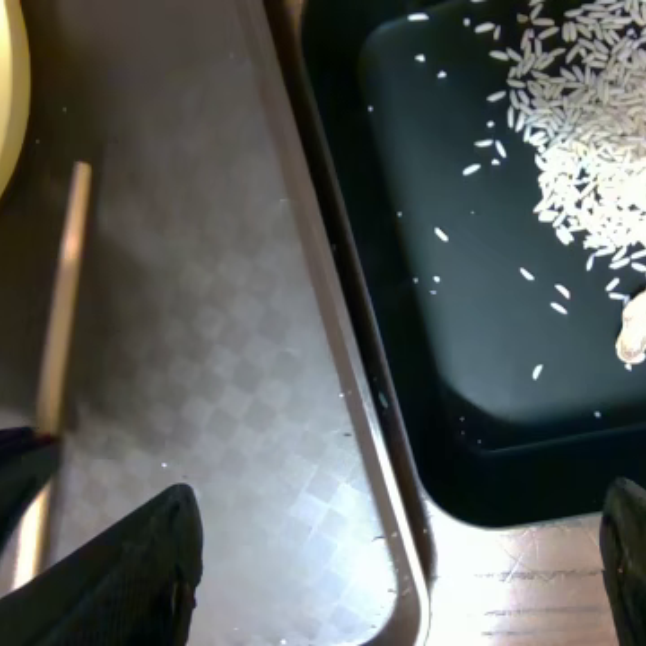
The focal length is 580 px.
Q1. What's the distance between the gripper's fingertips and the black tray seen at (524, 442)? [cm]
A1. 14.2 cm

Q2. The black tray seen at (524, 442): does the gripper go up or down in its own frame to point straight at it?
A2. down

